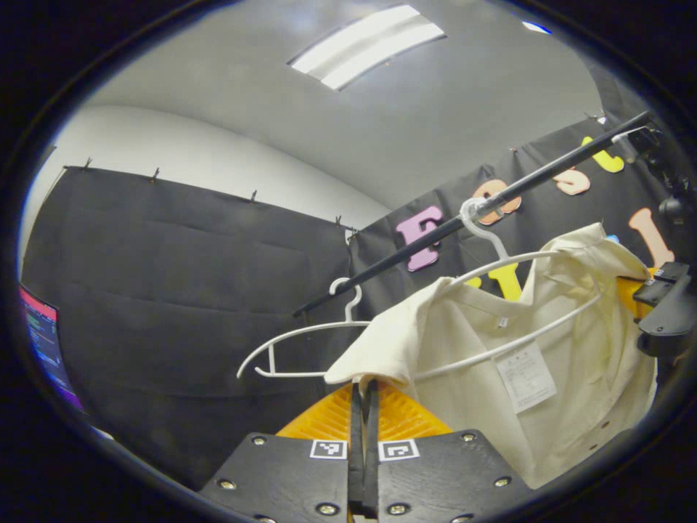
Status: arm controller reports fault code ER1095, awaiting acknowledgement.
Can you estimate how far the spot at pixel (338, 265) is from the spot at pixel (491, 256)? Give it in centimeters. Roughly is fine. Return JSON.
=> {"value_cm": 84}
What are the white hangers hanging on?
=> They are hanging on the black rail.
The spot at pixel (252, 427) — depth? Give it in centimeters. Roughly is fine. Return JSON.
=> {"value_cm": 64}
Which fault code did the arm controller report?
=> Fault code ER1095
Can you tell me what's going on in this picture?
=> A gripper is holding part of a cream garment near white hangers on a black rail, with dark curtains and colourful letters behind.
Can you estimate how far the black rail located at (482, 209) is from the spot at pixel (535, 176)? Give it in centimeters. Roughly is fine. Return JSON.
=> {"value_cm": 9}
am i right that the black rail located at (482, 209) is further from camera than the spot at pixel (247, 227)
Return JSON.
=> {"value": false}
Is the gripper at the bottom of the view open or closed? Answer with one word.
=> Closed
